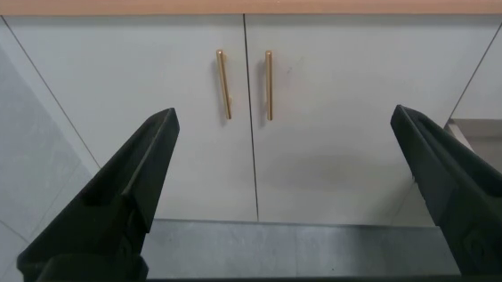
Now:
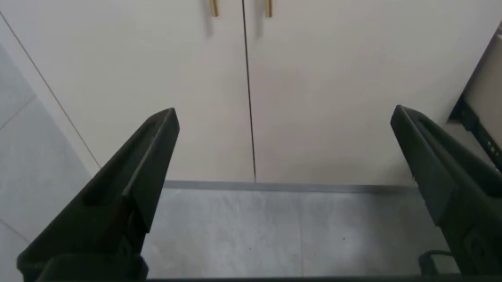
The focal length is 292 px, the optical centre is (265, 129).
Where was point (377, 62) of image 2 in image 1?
[356, 143]
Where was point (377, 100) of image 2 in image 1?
[357, 167]
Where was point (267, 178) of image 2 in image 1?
[268, 218]
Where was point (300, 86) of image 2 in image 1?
[295, 158]
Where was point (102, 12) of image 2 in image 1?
[141, 111]
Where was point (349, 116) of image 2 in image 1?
[335, 178]
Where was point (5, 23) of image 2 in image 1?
[65, 116]
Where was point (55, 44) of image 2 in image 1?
[101, 129]
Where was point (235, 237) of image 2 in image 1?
[241, 267]
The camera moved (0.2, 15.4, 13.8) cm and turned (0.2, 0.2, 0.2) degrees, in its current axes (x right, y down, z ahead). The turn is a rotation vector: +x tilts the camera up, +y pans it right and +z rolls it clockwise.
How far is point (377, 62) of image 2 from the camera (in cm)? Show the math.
In image 1: (356, 143)
Lens distortion: small
Corrected for the turn = (356, 143) rotated by (-0.2, -0.2, -0.2) degrees = (355, 144)
Shift in y = 144 − 62 = 82 px
Pixels from centre = 144 − 129 = 15 px
Depth = (focal length × move down − pixels from centre × move ahead) ÷ shift = (292 × 15.4 − 15 × 13.8) ÷ 82 = (4496.8 − 207) ÷ 82 = 4289.8 ÷ 82 = 52.3 cm
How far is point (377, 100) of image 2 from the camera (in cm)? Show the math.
In image 1: (357, 167)
Lens distortion: small
Corrected for the turn = (357, 167) rotated by (-0.2, -0.2, -0.2) degrees = (356, 168)
Shift in y = 168 − 100 = 68 px
Pixels from centre = 168 − 129 = 39 px
Depth = (focal length × move down − pixels from centre × move ahead) ÷ shift = (292 × 15.4 − 39 × 13.8) ÷ 68 = (4496.8 − 538.2) ÷ 68 = 3958.6 ÷ 68 = 58.2 cm
